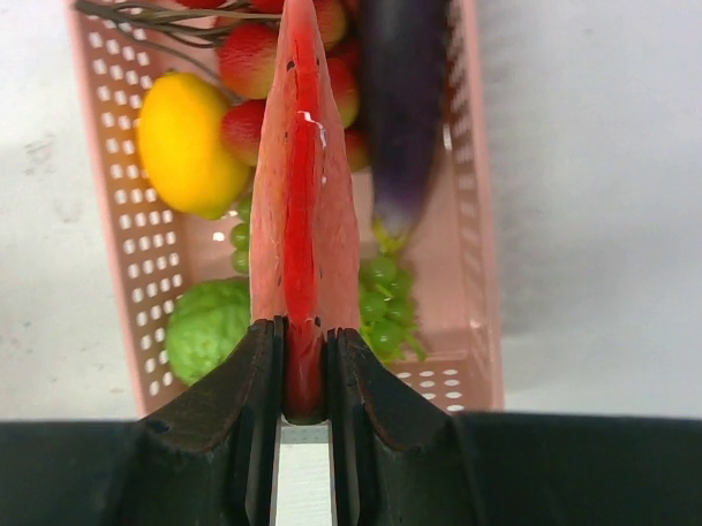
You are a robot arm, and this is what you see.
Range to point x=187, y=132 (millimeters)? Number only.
283
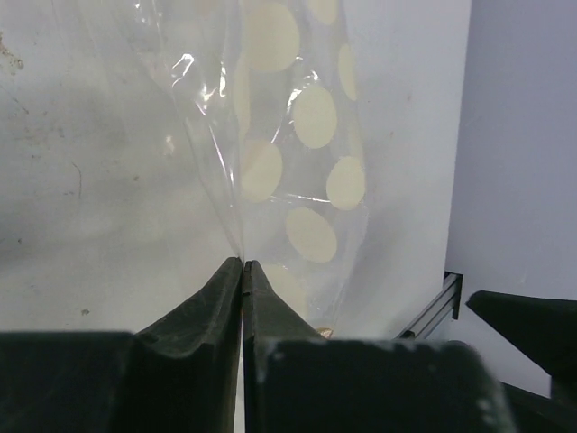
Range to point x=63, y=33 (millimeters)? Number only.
168
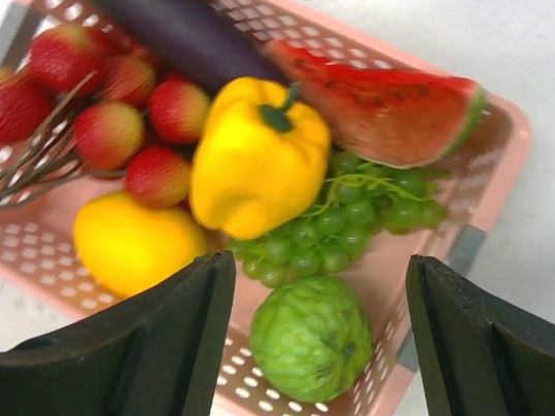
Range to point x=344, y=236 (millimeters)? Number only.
279
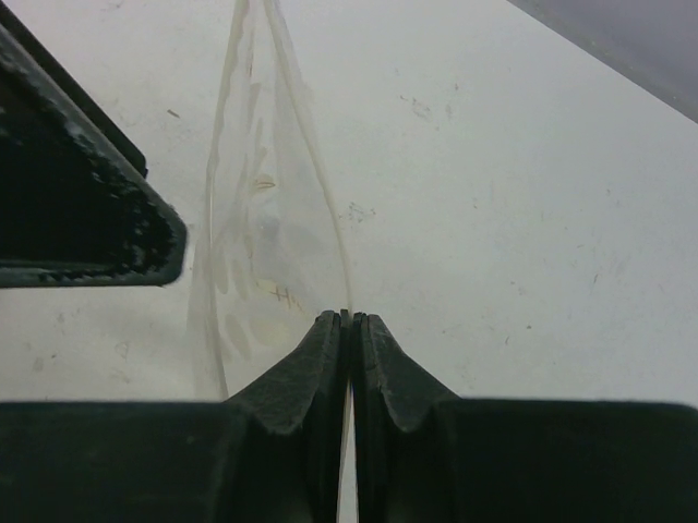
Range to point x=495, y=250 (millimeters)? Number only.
478
